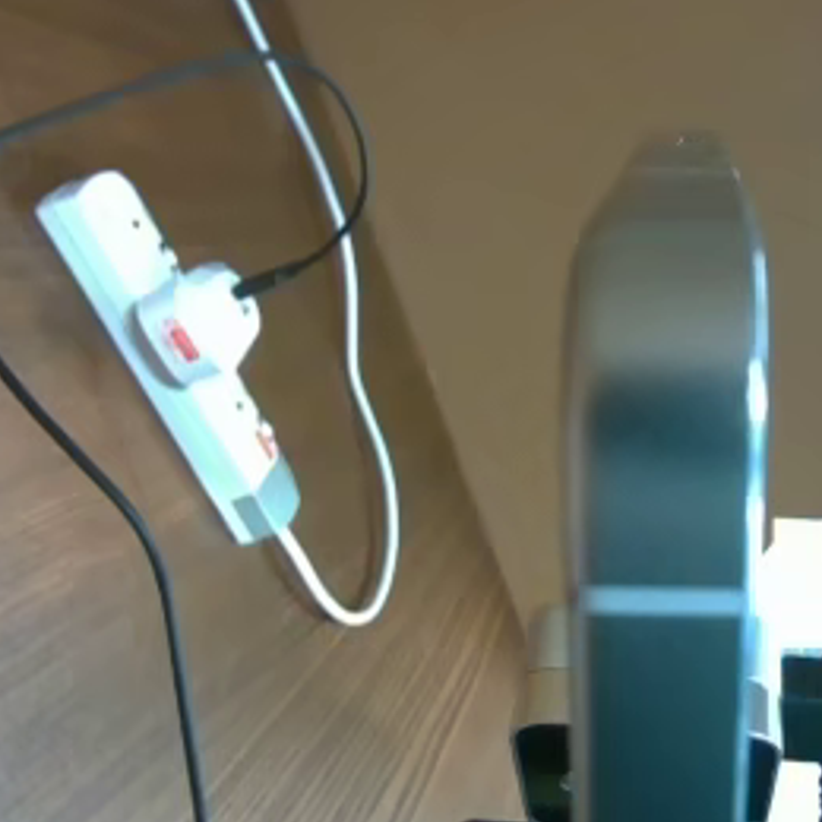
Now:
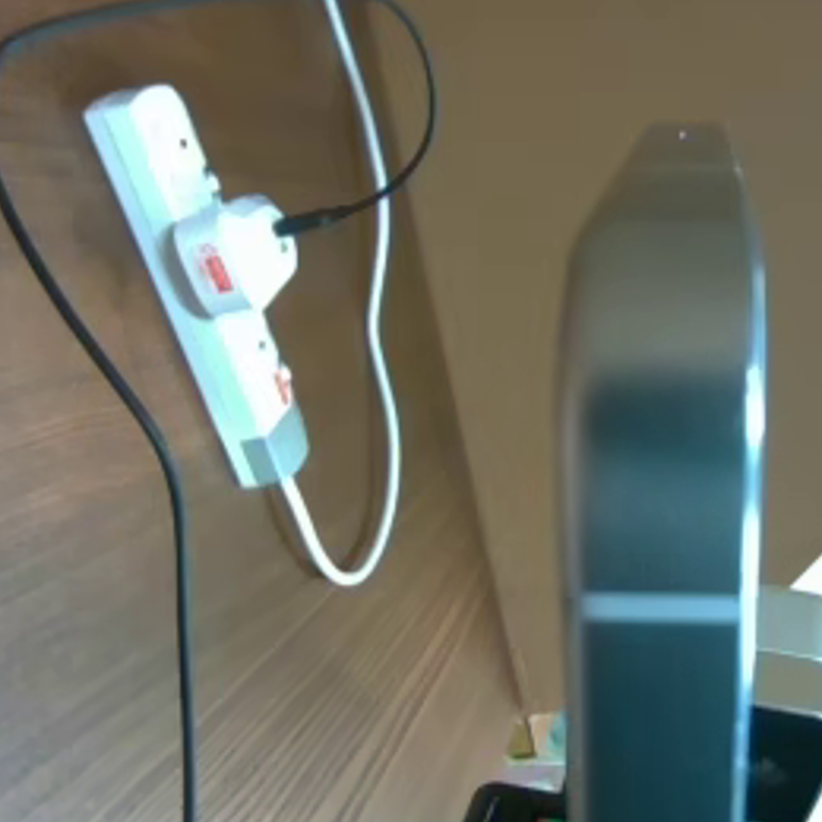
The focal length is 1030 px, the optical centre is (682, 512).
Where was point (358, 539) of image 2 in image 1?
[365, 578]
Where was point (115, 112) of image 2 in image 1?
[64, 204]
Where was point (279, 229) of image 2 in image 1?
[238, 292]
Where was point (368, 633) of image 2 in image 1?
[386, 668]
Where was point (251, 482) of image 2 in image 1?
[247, 537]
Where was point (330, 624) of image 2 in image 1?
[346, 664]
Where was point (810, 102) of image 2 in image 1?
[752, 91]
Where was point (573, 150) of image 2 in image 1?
[527, 171]
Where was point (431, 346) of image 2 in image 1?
[417, 381]
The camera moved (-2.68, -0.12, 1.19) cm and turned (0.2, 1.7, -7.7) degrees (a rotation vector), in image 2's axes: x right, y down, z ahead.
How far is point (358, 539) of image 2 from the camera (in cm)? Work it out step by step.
In image 1: (365, 578)
Lens distortion: small
With the camera's turn undone = (365, 578) rotated by (-0.2, -1.7, 7.7) degrees = (325, 537)
Disparity in x = 325 - 358 = -33 px
Pixels from centre = 325 - 682 = -357 px
Depth = (focal length * move right - pixels from centre * move ahead) / disparity = (1030 * (-2.68) - (-357) * 1.19) / (-33) = (-2760.4 - (-424.83)) / (-33) = -2335.57 / (-33) = 70.8 cm
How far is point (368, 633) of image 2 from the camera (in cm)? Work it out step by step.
In image 1: (386, 668)
Lens distortion: small
With the camera's turn undone = (386, 668) rotated by (-0.2, -1.7, 7.7) degrees = (334, 630)
Disparity in x = 334 - 368 = -34 px
Pixels from centre = 334 - 682 = -348 px
Depth = (focal length * move right - pixels from centre * move ahead) / disparity = (1030 * (-2.68) - (-348) * 1.19) / (-34) = (-2760.4 - (-414.12)) / (-34) = -2346.28 / (-34) = 69.0 cm
